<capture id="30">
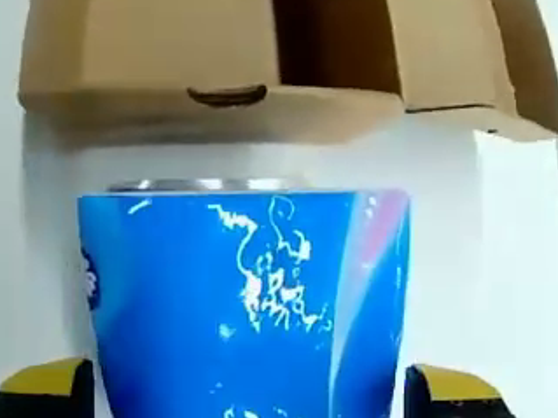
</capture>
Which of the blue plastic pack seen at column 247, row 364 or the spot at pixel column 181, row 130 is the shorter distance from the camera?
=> The blue plastic pack seen at column 247, row 364.
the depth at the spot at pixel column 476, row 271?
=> About 10.7 in.
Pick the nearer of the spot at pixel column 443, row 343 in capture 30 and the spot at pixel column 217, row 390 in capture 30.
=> The spot at pixel column 217, row 390 in capture 30.
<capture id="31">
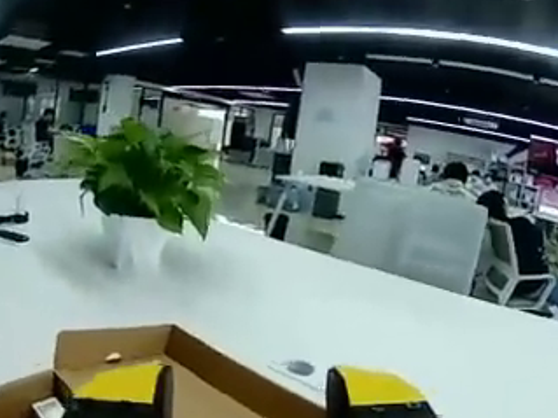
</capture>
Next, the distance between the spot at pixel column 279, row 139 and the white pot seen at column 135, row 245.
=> About 189.0 in.
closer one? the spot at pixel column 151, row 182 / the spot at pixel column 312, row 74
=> The spot at pixel column 151, row 182.
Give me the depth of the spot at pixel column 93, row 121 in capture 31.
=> About 191.9 in.
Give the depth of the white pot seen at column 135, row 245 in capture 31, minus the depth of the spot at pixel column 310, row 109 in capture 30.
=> 22.9 in.
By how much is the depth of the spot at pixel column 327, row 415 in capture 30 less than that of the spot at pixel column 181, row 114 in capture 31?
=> 197.1 in.
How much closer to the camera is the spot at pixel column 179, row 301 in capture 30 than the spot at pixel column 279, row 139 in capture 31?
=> 208.8 in.
